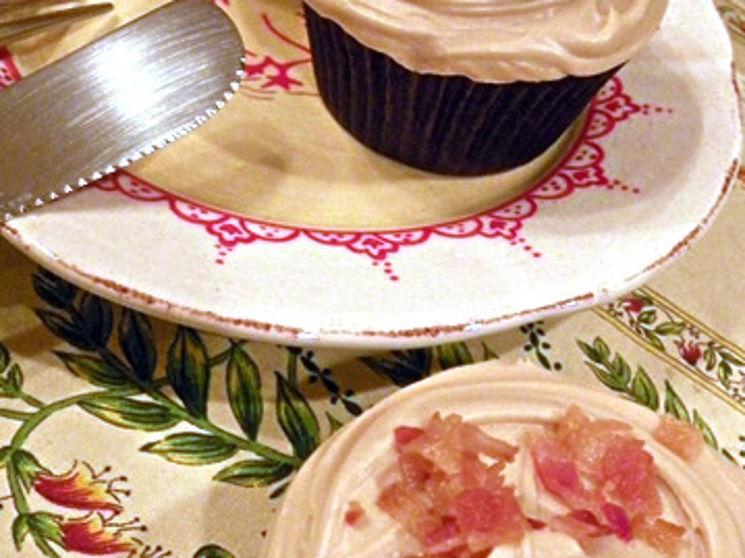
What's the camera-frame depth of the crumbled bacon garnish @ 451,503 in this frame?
254 millimetres.
